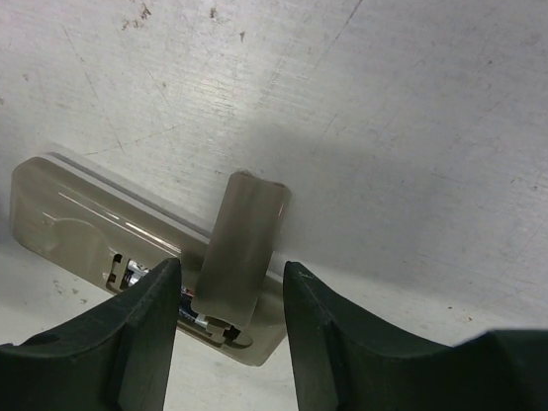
Is the grey-tan battery cover @ x=242, y=239's width under 1.9 inches?
yes
What depth would a depth sensor at the camera report for the grey-tan battery cover @ x=242, y=239, in inches? Leave out the unit.
5.6
I'm curious how long the grey-tan battery cover @ x=242, y=239 is. I need it in inches. Leave out the unit.
2.1
